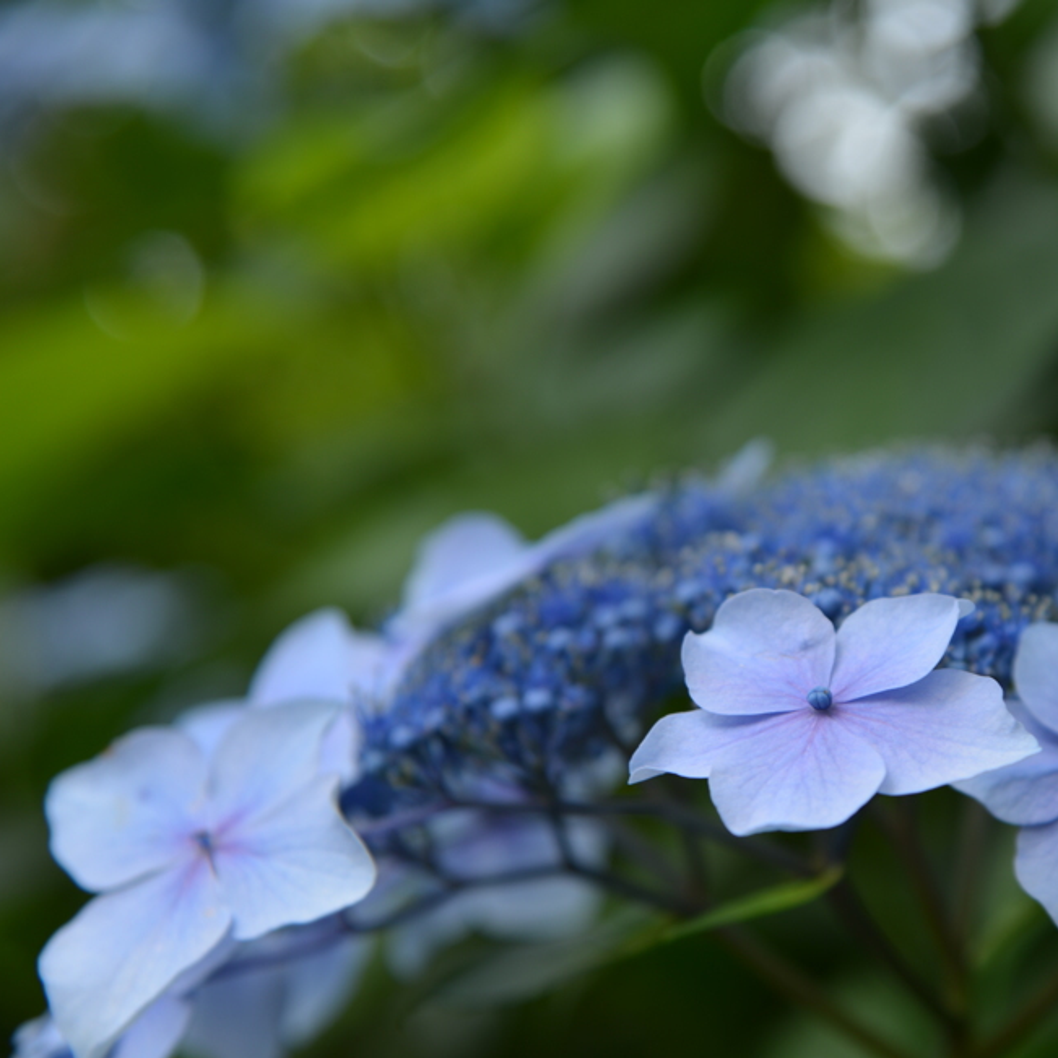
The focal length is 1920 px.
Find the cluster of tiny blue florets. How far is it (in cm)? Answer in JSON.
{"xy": [906, 546], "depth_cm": 19.2}
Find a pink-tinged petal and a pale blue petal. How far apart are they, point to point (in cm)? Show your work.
Pink-tinged petal: pixel (129, 954), depth ≈ 17.9 cm
Pale blue petal: pixel (936, 732), depth ≈ 16.2 cm
Offset across the image ≈ 7.7 cm
Depth offset = 17.9 - 16.2 = 1.7 cm
Distance = √(offset across the image² + depth offset²) = √(7.7² + 1.7²) = 7.9 cm
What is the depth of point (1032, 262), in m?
0.285
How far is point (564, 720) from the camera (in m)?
0.186
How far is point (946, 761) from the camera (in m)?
0.159
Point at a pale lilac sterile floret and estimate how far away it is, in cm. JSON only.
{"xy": [826, 709], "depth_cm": 16.4}
